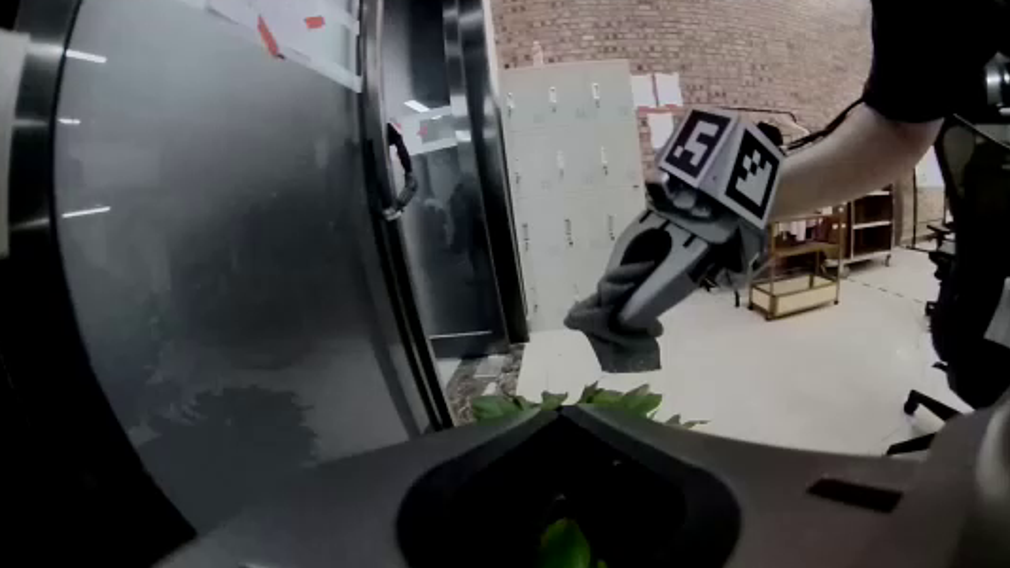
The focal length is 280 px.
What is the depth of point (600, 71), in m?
1.577
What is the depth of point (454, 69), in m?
1.364
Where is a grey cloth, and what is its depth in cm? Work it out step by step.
Location: (623, 351)
Edge pixels: (607, 270), (617, 372)
Size in pixels = sqrt((617 - 607)^2 + (372 - 270)^2) = 102 px
Physical size: about 9.1 cm
Depth = focal length * physical size / size in pixels = 280 * 9.1 / 102 = 25.0 cm
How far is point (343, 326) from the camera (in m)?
0.565
